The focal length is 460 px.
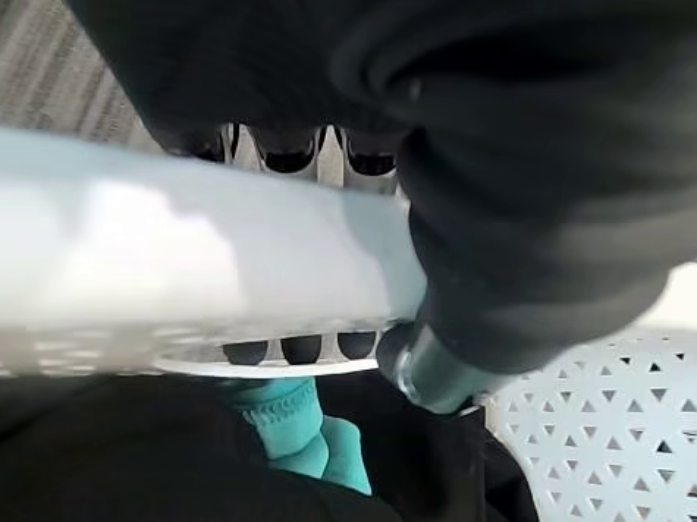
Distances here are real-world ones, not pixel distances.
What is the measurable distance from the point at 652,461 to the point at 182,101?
0.202 m

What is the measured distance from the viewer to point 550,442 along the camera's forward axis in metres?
0.207

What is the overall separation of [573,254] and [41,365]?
0.331 ft

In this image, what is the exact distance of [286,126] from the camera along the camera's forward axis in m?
0.080

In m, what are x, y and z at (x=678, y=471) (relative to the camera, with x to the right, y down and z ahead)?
(0.123, 0.078, 0.164)

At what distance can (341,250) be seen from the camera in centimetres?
9.2

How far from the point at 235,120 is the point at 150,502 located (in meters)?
0.074

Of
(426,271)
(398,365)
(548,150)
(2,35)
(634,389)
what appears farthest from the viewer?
(2,35)

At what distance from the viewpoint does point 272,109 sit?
7.6cm

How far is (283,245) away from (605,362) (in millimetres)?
165

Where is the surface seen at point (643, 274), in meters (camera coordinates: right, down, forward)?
(0.041, 0.002, 0.065)

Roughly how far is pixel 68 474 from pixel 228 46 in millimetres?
85

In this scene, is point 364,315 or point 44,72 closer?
point 364,315

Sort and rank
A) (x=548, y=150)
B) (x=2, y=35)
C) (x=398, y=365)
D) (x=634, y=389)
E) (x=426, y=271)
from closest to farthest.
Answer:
(x=548, y=150), (x=426, y=271), (x=398, y=365), (x=634, y=389), (x=2, y=35)

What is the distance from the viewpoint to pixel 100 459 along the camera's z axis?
0.300ft

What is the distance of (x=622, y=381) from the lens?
0.183m

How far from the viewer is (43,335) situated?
7.6 centimetres

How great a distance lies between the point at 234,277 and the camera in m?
0.082

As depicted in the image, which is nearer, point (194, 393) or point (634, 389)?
point (194, 393)

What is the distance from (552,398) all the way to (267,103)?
0.629ft

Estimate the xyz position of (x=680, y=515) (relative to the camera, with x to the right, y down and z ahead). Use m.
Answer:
(0.124, 0.095, 0.162)

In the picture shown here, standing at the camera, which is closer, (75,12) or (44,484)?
(75,12)

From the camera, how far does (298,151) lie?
0.102m
